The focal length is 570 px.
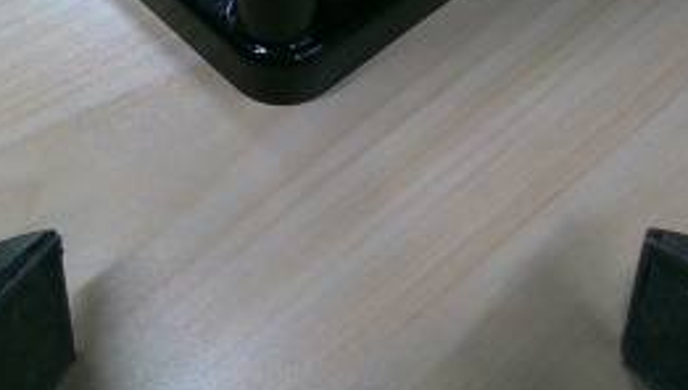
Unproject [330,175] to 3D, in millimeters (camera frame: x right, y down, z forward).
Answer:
(-3, -4, 113)

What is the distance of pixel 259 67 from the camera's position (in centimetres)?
11.1

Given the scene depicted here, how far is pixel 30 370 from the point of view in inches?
2.76

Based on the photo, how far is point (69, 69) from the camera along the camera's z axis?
0.119m

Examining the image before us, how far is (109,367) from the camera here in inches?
3.61

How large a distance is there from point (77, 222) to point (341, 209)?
50mm

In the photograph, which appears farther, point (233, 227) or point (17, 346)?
point (233, 227)

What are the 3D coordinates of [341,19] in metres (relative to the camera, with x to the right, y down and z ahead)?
(-0.001, -0.035, 0.115)

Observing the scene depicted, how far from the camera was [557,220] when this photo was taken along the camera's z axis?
4.42 inches

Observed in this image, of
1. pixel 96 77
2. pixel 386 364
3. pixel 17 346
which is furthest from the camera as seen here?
pixel 96 77

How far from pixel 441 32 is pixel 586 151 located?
40 mm

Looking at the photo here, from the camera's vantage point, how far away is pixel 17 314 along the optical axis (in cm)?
6.7

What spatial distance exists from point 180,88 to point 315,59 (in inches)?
1.18

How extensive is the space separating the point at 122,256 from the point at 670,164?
0.108 meters

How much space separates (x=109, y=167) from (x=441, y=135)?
2.63 inches

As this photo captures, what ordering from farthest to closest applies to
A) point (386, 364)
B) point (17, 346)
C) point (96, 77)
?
point (96, 77)
point (386, 364)
point (17, 346)

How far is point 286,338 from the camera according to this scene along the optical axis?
0.318ft

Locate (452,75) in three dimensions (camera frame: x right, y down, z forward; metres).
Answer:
(0.023, -0.026, 0.127)

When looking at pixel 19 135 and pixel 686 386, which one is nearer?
pixel 686 386

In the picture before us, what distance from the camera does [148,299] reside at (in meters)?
0.098

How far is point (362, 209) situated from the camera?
110mm

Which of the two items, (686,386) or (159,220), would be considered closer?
(686,386)

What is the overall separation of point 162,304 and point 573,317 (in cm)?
7.2
